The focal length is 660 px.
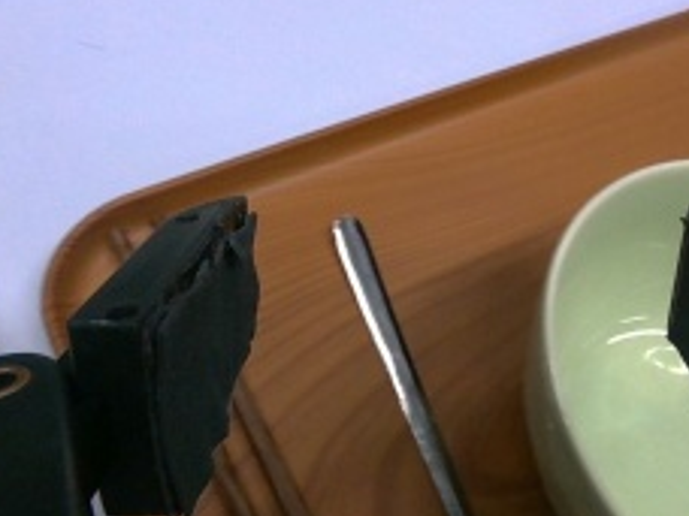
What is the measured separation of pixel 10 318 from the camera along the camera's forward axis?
19.8 cm

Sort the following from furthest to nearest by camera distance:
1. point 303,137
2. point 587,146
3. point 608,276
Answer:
point 587,146 → point 303,137 → point 608,276

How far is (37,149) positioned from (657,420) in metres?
0.221

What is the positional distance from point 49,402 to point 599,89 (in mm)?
264

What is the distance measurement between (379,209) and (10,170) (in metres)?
0.123

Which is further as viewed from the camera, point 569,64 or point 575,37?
point 575,37

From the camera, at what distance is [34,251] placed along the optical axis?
210 mm

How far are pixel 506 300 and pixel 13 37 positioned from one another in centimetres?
20.9

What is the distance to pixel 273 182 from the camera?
0.749ft

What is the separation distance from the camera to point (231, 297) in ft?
0.296

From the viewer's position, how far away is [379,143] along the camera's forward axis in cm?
24.2

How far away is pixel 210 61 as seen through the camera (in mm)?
261

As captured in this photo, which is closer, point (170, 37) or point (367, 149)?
point (367, 149)

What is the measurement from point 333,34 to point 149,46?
7.5 centimetres

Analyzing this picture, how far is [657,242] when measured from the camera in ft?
0.601

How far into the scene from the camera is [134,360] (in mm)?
71

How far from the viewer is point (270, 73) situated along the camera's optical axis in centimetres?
26.2

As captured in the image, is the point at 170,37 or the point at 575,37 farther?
the point at 575,37

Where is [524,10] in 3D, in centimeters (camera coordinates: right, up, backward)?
(8.6, 11.9, -30.3)

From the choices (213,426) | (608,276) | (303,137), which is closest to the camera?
(213,426)

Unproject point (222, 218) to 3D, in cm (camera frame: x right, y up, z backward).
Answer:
(-1.7, 0.6, -9.5)

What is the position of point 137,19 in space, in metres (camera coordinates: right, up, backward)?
(-0.083, 0.097, -0.270)

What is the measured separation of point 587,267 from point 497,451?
5.9cm
